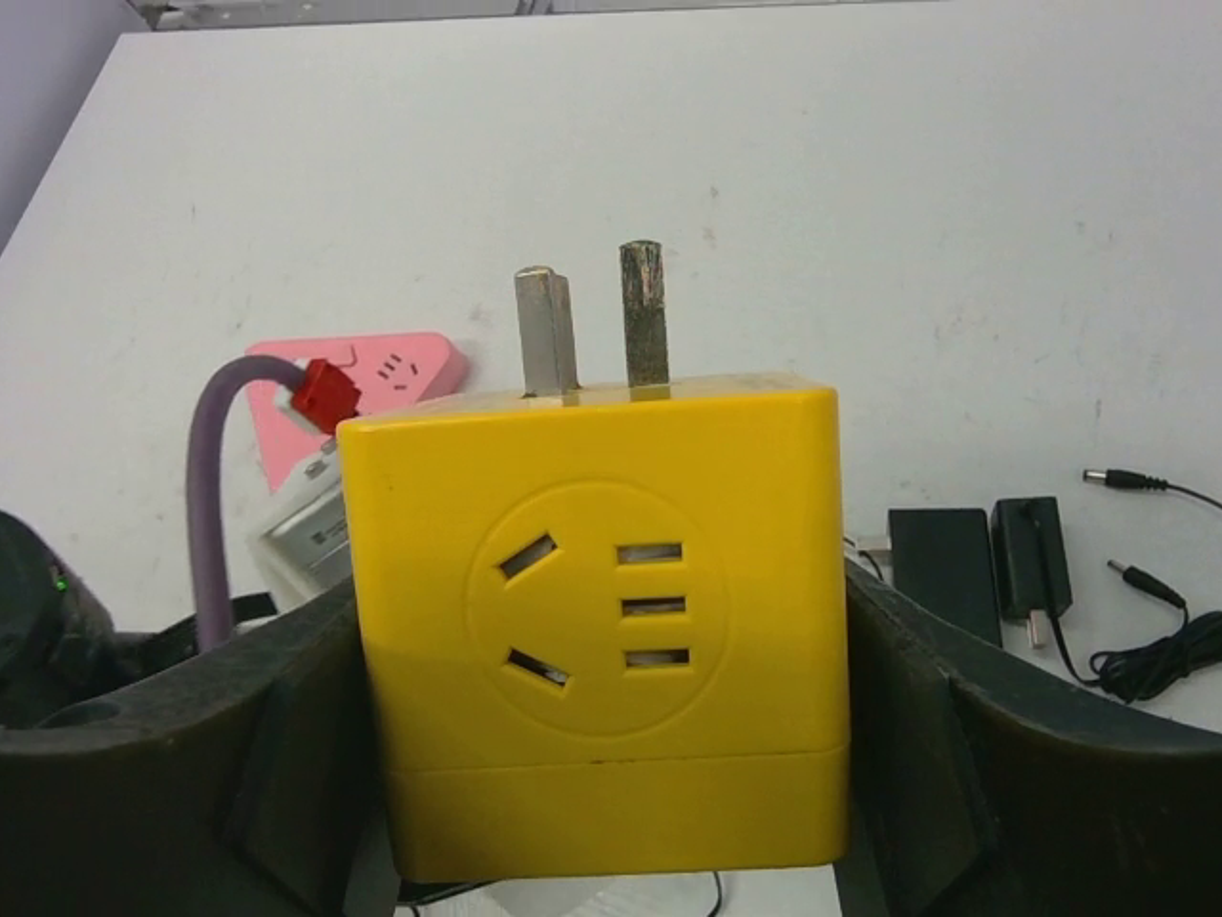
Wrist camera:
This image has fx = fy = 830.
### Suppose you list the objects from nearest to farthest relative to the camera. Is the chunky yellow plastic cube socket listed earlier than the black adapter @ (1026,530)?
yes

### If the arm slides the chunky yellow plastic cube socket to the left in the image, does that move it away from or toward the black adapter?
away from

### Suppose the chunky yellow plastic cube socket is rotated so it points at the black adapter. Does it then point left or right in the camera's view?
right

### Suppose the lens is sharp at the distance of the chunky yellow plastic cube socket. Is the black adapter blurry from being in front of the focus or behind the focus?
behind the focus

